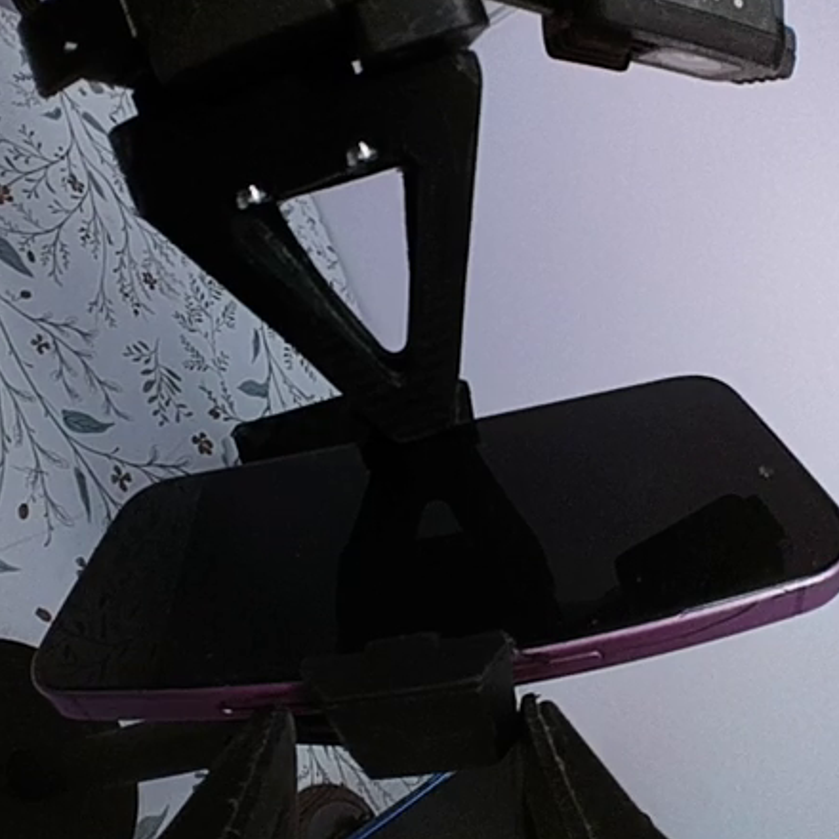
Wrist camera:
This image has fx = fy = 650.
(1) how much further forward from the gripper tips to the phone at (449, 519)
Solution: around 3.7 centimeters
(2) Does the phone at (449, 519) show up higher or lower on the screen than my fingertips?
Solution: higher
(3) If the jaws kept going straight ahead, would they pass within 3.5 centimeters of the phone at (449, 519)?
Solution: yes
